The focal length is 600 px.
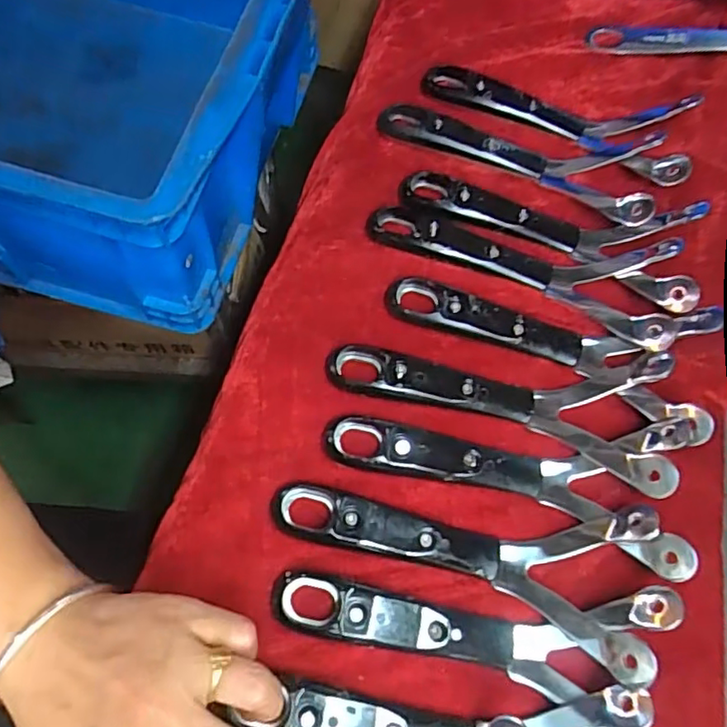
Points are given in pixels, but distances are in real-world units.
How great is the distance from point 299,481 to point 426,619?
9.9 cm

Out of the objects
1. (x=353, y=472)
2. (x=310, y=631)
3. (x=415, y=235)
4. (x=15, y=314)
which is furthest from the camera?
(x=15, y=314)

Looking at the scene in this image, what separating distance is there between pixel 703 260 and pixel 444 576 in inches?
11.12

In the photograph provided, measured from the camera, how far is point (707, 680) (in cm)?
30.5

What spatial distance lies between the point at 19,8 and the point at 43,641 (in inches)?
24.53

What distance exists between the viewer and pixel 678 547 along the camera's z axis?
12.36 inches

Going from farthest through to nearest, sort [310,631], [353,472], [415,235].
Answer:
[415,235] → [353,472] → [310,631]

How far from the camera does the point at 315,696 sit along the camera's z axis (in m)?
0.290

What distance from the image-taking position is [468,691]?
307mm

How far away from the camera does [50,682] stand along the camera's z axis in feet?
0.815

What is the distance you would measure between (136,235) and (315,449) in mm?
168

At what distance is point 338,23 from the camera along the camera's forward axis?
1116mm

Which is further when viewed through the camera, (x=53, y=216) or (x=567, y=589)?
(x=53, y=216)

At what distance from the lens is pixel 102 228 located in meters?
0.364

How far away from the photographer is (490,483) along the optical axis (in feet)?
1.132

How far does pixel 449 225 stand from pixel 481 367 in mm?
101

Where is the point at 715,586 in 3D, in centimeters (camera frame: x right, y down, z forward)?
(18.8, 11.9, 32.2)

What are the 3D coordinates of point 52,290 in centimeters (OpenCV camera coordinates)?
(-25.1, -5.9, 48.6)

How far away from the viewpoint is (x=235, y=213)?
493 mm

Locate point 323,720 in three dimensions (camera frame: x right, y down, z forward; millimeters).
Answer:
(-19, 170, 286)

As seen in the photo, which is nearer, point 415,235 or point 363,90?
point 415,235

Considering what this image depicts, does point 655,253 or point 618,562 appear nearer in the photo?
point 618,562

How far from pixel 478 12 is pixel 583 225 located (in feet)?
0.718
